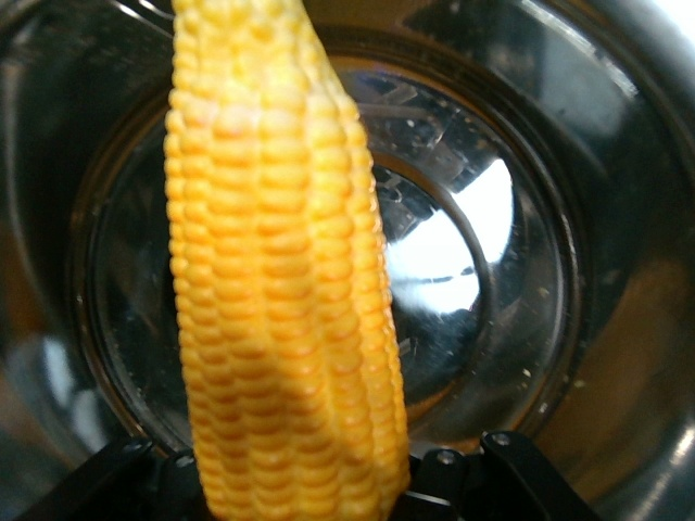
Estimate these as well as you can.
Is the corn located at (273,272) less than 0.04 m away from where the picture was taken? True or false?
false
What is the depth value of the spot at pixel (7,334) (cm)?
The spot at pixel (7,334) appears at a camera distance of 16.2 cm.
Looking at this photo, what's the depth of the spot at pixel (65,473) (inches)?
Along the camera's viewing axis, the spot at pixel (65,473) is 6.5 in out.
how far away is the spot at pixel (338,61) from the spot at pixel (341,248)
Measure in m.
The vector from the spot at pixel (341,248) to the spot at pixel (338,61) has a length of 0.102 m.
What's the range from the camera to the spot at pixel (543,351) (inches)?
The estimated depth of the spot at pixel (543,351) from the camera is 6.9 in.
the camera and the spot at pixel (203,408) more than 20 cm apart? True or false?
false
